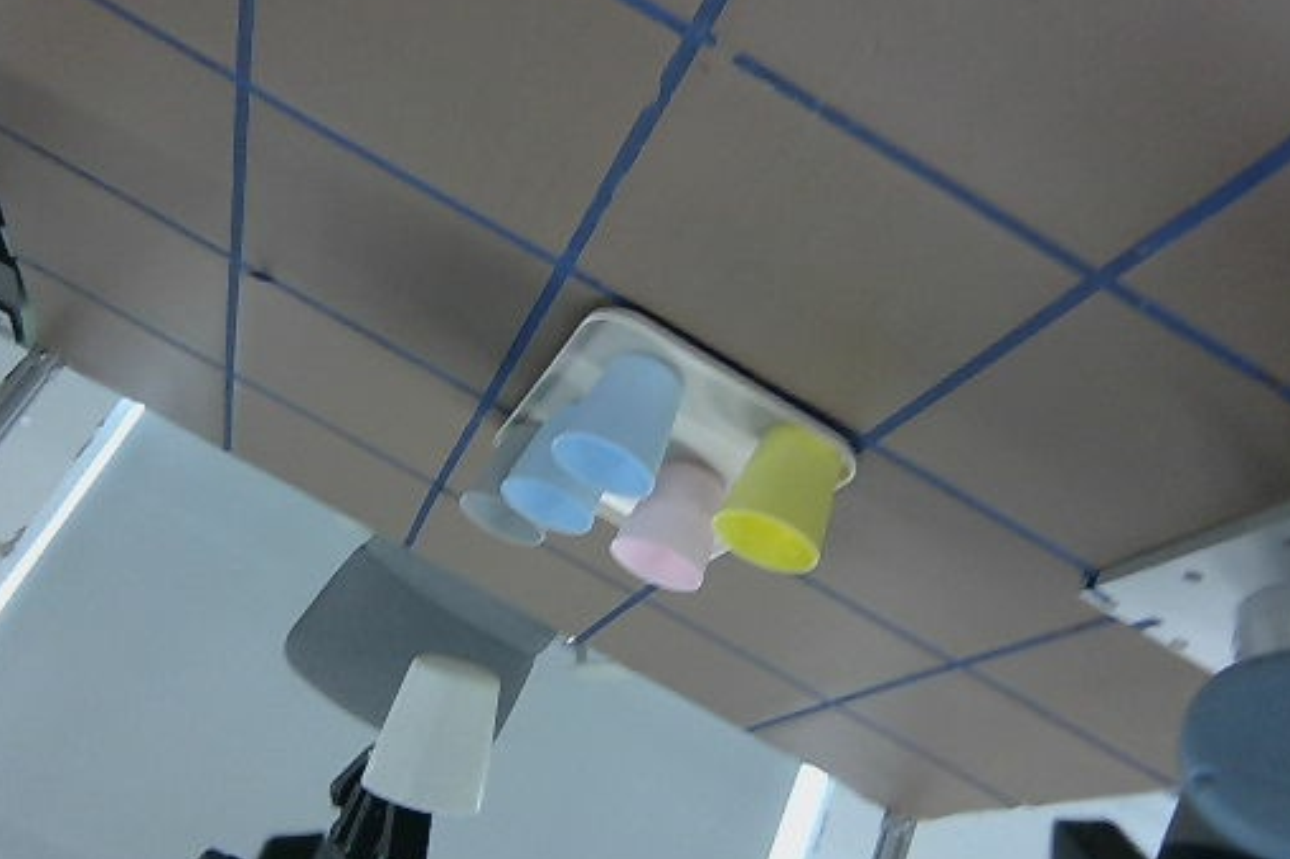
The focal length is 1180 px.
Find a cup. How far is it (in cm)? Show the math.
Pixel: (669, 540)
Edges: (646, 580), (713, 472)
Apparent size = √((713 − 646)² + (580 − 472)²) = 127 px
Actual size ≈ 10.4 cm
Distance = focal length × actual size ÷ apparent size = 1180 × 10.4 ÷ 127 = 96.6 cm
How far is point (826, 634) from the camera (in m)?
1.102
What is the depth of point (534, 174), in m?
0.721
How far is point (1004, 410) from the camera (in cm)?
72.1
